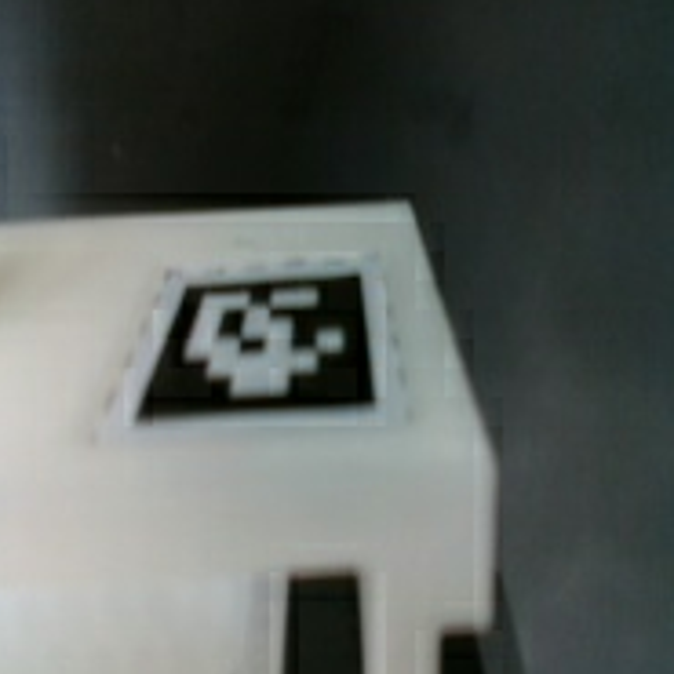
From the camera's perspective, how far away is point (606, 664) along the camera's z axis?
0.532 feet

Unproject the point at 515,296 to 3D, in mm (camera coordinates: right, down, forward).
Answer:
(43, -5, 139)

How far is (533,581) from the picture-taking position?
157 mm

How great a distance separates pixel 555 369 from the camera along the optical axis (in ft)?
0.47

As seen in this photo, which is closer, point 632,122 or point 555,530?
point 632,122

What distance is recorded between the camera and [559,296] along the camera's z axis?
13.9cm

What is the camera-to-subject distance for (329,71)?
0.13 m

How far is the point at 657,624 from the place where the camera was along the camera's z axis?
15.9cm

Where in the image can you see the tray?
(140, 508)

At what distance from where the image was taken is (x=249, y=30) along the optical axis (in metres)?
0.13

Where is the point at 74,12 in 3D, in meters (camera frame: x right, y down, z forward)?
(-0.058, -0.040, 0.126)

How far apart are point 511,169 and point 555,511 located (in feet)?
0.18

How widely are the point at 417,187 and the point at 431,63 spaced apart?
1.6cm

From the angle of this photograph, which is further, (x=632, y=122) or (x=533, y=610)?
(x=533, y=610)

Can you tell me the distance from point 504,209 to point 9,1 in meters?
0.12

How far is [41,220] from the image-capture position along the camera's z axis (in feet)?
0.45
